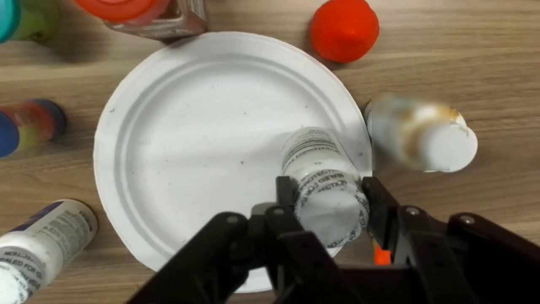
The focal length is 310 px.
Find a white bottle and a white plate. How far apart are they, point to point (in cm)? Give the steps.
White bottle: at (44, 243), depth ≈ 21.5 cm
White plate: at (207, 107), depth ≈ 24.6 cm
Gap in the image plane ≈ 14.6 cm
Depth gap = 24.6 - 21.5 = 3.1 cm
Distance = √(gap in the image plane² + depth gap²) = √(14.6² + 3.1²) = 14.9 cm
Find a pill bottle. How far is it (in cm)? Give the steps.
Position in the image: (32, 118)
Edge pixels: (27, 100), (34, 145)
Apparent size = √((34 - 27)² + (145 - 100)²) = 46 px
True size ≈ 3.3 cm
Depth = focal length × true size / apparent size = 310 × 3.3 / 46 = 22.2 cm
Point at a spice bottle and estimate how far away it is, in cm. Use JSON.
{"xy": [419, 129], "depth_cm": 17.3}
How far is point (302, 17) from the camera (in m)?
0.231
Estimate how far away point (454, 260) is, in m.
0.090
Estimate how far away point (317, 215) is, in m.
0.154
